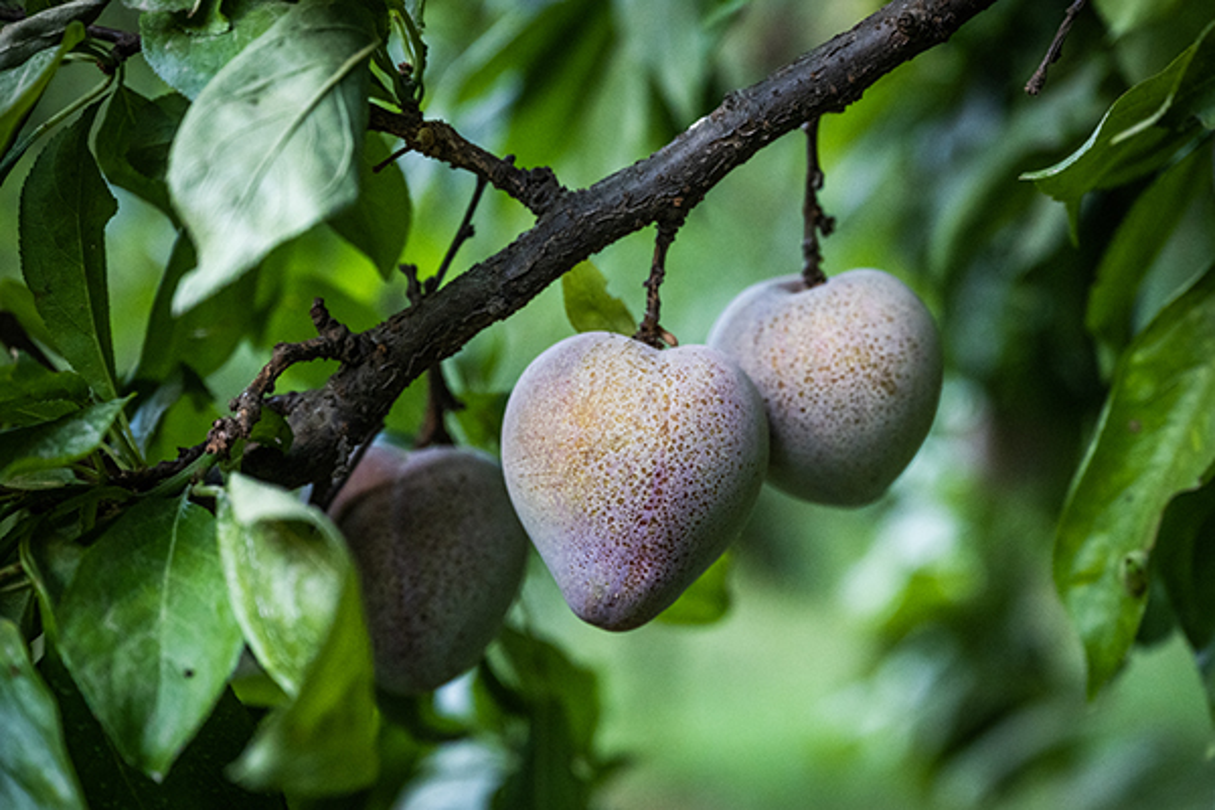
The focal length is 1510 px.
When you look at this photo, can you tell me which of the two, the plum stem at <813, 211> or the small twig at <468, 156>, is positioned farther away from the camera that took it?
the plum stem

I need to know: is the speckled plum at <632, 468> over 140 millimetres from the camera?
yes

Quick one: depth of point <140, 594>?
about 231 millimetres

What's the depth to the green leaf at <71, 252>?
about 270 millimetres

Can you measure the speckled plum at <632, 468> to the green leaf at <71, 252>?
about 108 millimetres

